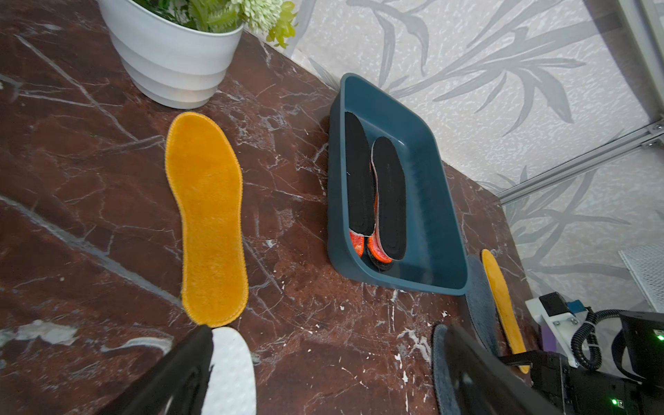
> Project the fingertip-to-plant pot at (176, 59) vector onto the approach axis: how long is it? (Unit: centimeters) A rough figure will do. Leave out the unit.
20
> Does reaching the black insole at (358, 153) mean moving the hand left or right?
right
> To aim at the plant pot, where should the TCP go, across and up or down? (Unit: centimeters) A rough figure will do.
left by 15, up by 11
> how far forward along the tool axis is the black insole at (358, 153) relative to the finger tips
(Unit: centimeters) A rough figure will do. Leave out the unit.
33
